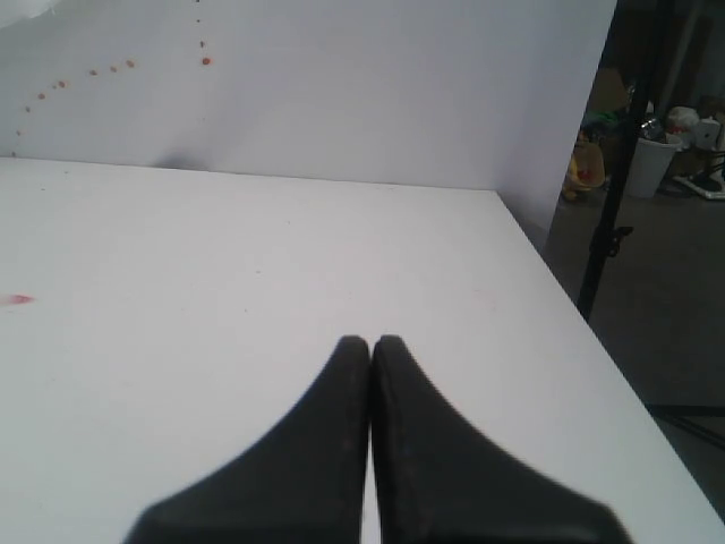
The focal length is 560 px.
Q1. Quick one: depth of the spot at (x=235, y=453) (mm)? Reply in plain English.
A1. Looks like 338 mm.

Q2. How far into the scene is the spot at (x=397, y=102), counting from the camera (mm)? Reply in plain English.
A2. Roughly 681 mm from the viewpoint.

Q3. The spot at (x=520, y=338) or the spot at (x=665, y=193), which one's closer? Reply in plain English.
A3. The spot at (x=520, y=338) is closer.

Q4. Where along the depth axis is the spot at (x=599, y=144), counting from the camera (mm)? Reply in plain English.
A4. Maybe 2879 mm.

